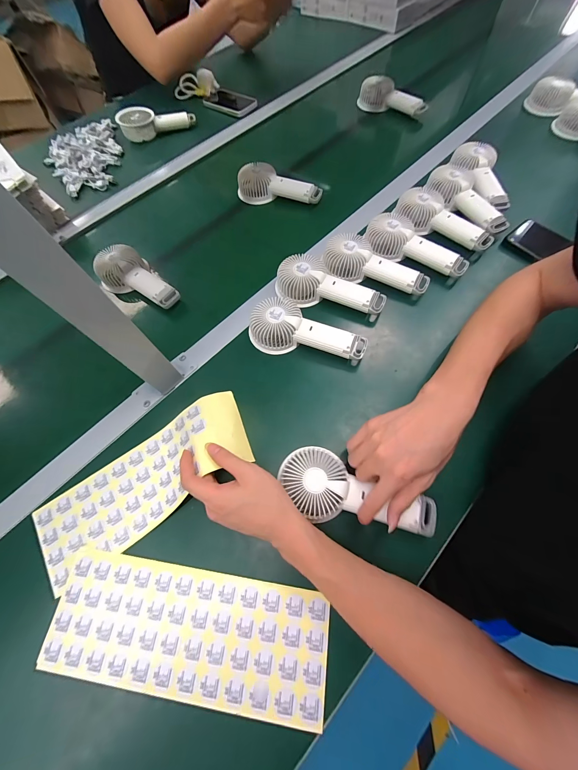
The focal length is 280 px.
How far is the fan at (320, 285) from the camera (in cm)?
45.5
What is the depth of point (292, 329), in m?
0.401
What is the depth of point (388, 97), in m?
0.677
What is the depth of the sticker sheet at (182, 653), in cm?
30.1
